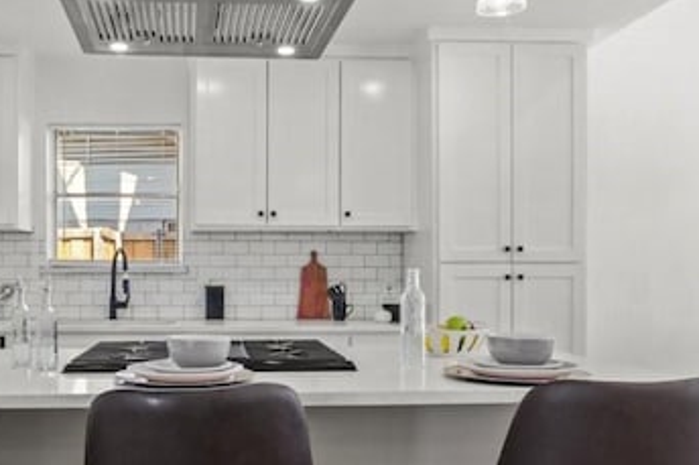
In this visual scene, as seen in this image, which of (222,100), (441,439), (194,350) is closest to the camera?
(194,350)

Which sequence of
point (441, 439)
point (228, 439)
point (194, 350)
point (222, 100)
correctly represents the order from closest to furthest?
1. point (228, 439)
2. point (194, 350)
3. point (441, 439)
4. point (222, 100)

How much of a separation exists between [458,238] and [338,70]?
114cm

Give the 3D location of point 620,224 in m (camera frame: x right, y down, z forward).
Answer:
(1.58, -0.04, 4.94)

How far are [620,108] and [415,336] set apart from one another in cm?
334

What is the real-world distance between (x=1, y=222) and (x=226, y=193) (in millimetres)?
1250

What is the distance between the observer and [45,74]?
448 cm

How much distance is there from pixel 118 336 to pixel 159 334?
22 cm

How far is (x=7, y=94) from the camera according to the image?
13.4 ft

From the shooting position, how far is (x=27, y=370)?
5.94 ft

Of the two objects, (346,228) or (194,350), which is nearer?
(194,350)

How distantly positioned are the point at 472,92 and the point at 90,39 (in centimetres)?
244

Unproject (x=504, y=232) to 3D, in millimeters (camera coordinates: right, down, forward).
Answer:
(793, 7, 4267)

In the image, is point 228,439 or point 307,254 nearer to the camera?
point 228,439

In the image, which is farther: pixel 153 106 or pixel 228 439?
pixel 153 106

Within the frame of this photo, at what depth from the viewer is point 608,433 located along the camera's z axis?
4.60 feet

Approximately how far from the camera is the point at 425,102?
14.2ft

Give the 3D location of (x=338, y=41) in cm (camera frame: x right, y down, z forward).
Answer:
(-8, -103, 437)

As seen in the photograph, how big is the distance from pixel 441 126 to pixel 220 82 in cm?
121

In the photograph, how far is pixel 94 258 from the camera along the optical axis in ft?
14.8

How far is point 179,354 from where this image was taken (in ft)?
5.27

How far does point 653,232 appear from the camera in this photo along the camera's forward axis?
498 cm

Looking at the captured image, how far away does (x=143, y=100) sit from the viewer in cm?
456
